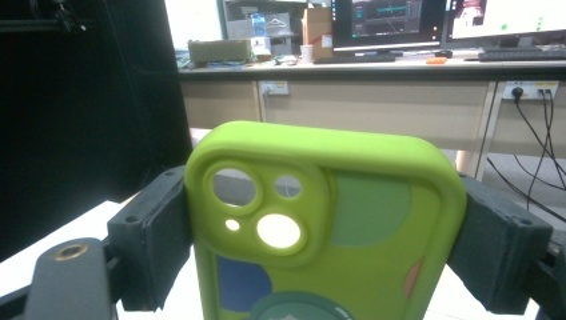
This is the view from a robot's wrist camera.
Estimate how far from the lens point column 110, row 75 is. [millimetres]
1377 millimetres

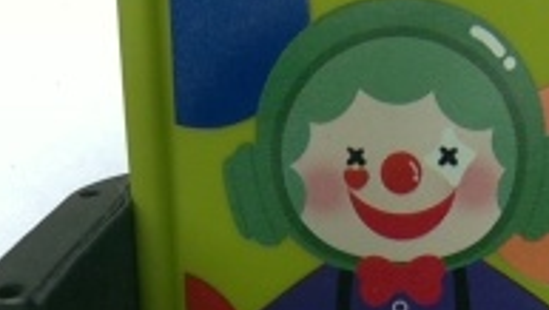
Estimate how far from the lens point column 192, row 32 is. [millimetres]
77 millimetres

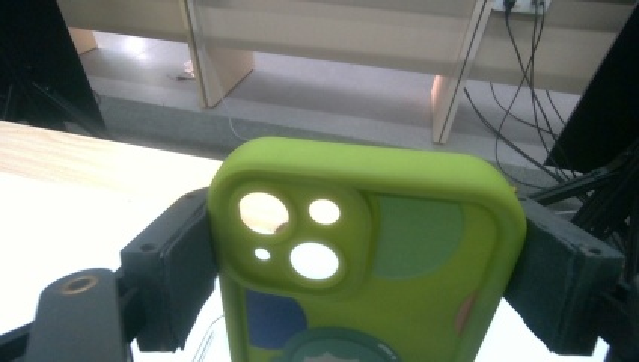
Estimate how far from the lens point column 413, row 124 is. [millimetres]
1694 millimetres

